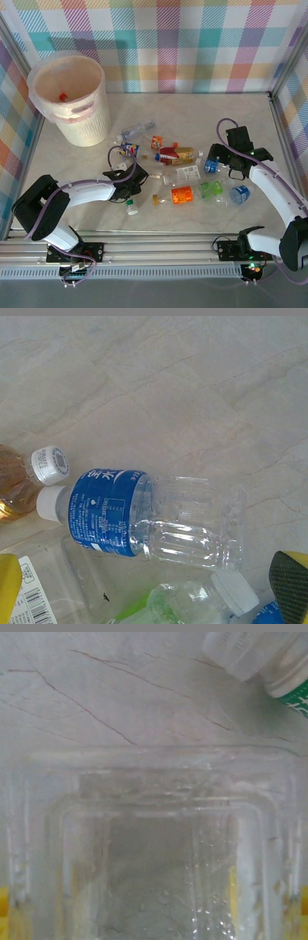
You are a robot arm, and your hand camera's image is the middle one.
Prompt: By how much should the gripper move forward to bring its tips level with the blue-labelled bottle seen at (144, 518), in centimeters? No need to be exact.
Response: 7

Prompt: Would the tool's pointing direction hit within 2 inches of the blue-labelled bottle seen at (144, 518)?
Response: Yes

